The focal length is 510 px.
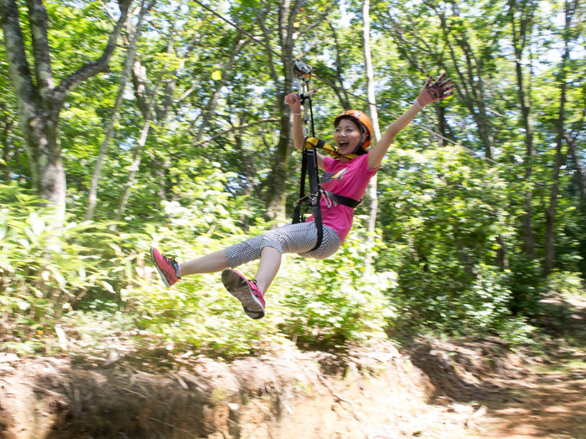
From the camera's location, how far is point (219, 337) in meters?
4.75

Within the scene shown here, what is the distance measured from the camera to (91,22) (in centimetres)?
844

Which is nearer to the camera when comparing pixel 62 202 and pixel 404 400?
pixel 62 202

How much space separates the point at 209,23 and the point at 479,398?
8449mm

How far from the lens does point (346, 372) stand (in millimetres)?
6064

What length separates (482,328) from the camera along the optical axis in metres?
9.42

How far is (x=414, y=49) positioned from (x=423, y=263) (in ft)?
25.2

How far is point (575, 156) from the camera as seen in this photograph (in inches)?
608

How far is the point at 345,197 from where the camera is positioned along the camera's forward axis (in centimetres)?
352

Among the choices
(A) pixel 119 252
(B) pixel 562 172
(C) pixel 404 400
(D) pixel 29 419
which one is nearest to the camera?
(D) pixel 29 419

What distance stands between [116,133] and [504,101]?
10.8 m

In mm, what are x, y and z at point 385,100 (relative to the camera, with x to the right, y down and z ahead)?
(2658, -3428, 14642)

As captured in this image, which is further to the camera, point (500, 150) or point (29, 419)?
point (500, 150)

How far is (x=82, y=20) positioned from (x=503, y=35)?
9458mm

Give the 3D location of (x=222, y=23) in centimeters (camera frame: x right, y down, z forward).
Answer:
(-156, -433, 1135)

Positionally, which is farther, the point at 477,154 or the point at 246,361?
the point at 477,154

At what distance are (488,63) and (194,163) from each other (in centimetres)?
925

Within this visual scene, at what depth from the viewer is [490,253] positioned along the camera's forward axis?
9.56m

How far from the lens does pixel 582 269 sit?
18986 millimetres

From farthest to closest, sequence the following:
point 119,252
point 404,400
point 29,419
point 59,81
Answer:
point 59,81 → point 404,400 → point 119,252 → point 29,419

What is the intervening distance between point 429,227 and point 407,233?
1.36 feet

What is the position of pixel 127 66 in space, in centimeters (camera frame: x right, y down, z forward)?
(-188, -174, 586)

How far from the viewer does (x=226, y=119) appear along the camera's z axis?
1348cm
